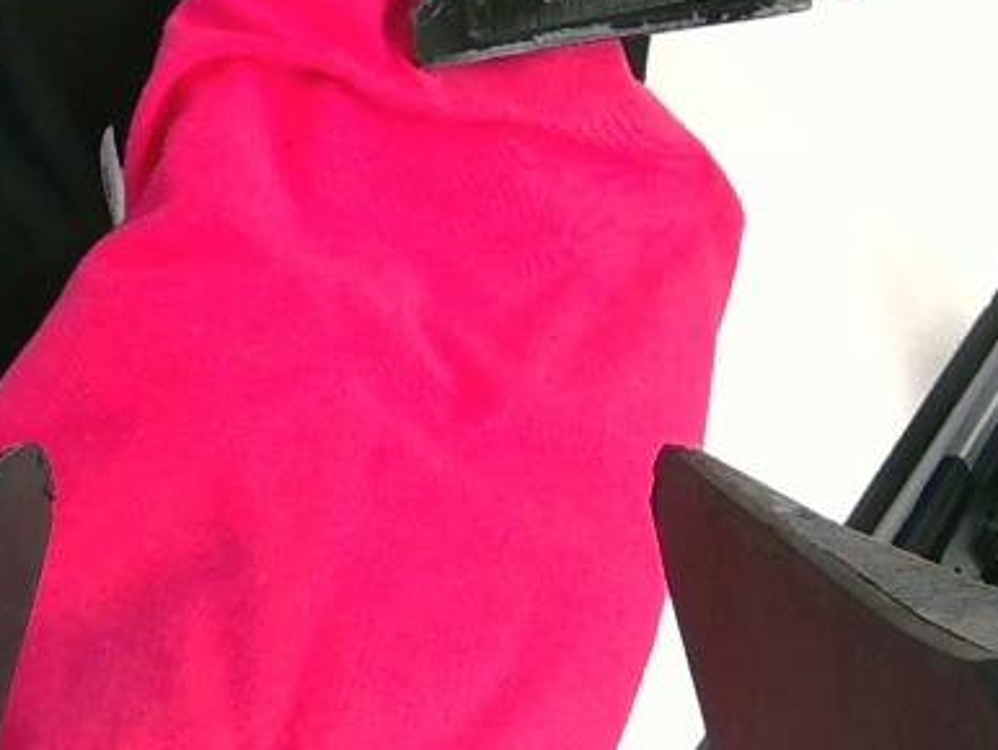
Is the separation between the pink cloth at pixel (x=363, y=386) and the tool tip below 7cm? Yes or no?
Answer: Yes
